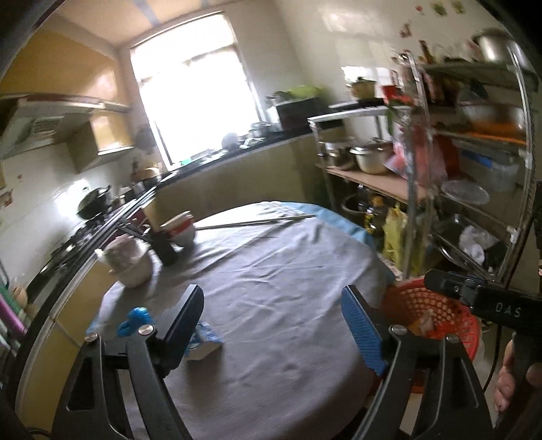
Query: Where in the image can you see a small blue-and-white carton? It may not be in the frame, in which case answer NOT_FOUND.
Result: column 203, row 342
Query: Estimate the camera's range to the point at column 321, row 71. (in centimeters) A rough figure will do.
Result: 146 cm
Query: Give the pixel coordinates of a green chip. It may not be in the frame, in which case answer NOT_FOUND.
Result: NOT_FOUND
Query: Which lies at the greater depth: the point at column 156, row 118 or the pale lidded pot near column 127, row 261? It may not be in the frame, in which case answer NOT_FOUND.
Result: The point at column 156, row 118
